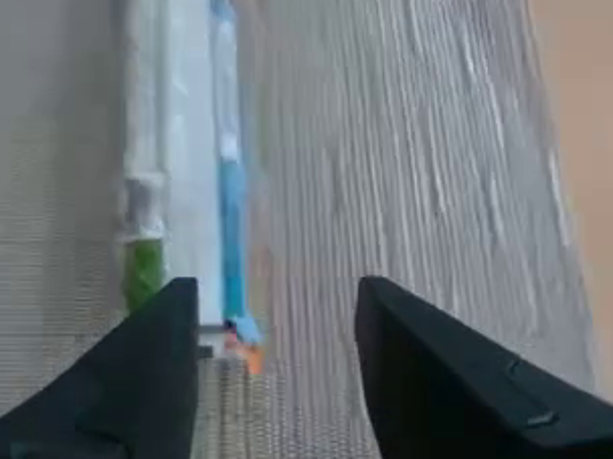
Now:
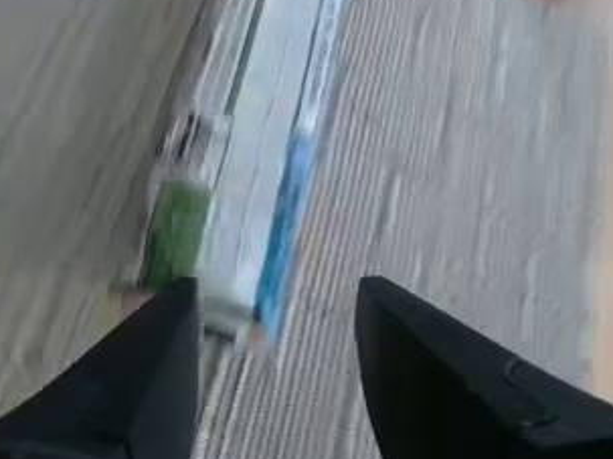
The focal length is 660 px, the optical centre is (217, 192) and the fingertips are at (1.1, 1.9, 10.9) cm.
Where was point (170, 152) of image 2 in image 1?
[124, 218]
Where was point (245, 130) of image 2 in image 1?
[179, 176]
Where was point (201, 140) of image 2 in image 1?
[144, 199]
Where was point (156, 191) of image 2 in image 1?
[122, 253]
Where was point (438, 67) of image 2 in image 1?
[349, 43]
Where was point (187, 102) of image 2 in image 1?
[124, 173]
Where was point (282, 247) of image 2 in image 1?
[239, 267]
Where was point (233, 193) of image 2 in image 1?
[182, 232]
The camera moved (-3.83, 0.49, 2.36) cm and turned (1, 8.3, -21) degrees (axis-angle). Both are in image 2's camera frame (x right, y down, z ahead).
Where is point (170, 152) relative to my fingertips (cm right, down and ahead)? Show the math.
In image 1: (124, 218)
Lens distortion: small
Without the rotation = (124, 218) rotated by (-1, -8.3, 21) degrees = (20, 176)
Disparity in x = 20 - 170 = -150 px
Pixels from centre = 20 - 217 = -197 px
Depth = (focal length · move right - pixels from centre · move ahead) / disparity = (660 · (-3.83) - (-197) · 2.36) / (-150) = (-2527.8 - (-464.92)) / (-150) = -2062.88 / (-150) = 13.8 cm
Right of the camera = (x - centre x) · depth / focal length = (170 - 217) · 13.8 / 660 = -1.0 cm
Down from the camera = (y - centre y) · depth / focal length = (152 - 192) · 13.8 / 660 = -0.8 cm
From the fingertips = (right, down, depth) - fingertips = (-1.0, -0.8, 13.8) - (1.1, 1.9, 10.9) = (-2.1, -2.7, 2.9) cm
Between the fingers? no
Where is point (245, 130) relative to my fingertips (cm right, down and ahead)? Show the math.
In image 1: (179, 176)
Lens distortion: small
Without the rotation = (179, 176) rotated by (-1, -8.3, 21) degrees = (90, 157)
Disparity in x = 90 - 245 = -155 px
Pixels from centre = 90 - 217 = -127 px
Depth = (focal length · move right - pixels from centre · move ahead) / disparity = (660 · (-3.83) - (-127) · 2.36) / (-155) = (-2527.8 - (-299.72)) / (-155) = -2228.08 / (-155) = 14.4 cm
Right of the camera = (x - centre x) · depth / focal length = (245 - 217) · 14.4 / 660 = 0.6 cm
Down from the camera = (y - centre y) · depth / focal length = (130 - 192) · 14.4 / 660 = -1.4 cm
From the fingertips = (right, down, depth) - fingertips = (0.6, -1.4, 14.4) - (1.1, 1.9, 10.9) = (-0.5, -3.3, 3.5) cm
Between the fingers? no
